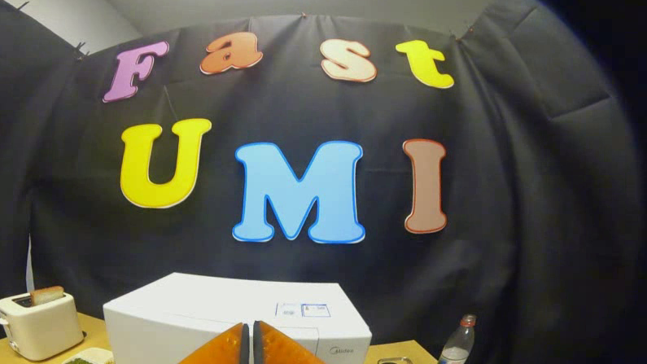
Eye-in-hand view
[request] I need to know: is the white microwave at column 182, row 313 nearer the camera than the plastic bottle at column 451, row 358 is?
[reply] Yes
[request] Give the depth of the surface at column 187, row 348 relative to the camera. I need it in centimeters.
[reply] In this image, the depth of the surface at column 187, row 348 is roughly 24.6 centimeters.
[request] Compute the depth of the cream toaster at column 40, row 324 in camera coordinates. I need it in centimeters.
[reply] The distance from the camera to the cream toaster at column 40, row 324 is 22.5 centimeters.
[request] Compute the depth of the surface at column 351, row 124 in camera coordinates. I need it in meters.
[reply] From where the picture was taken, the surface at column 351, row 124 is about 0.726 meters away.
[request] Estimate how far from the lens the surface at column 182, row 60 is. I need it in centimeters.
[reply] The surface at column 182, row 60 sits 77.3 centimeters from the camera.
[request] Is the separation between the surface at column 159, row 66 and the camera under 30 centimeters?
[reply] No
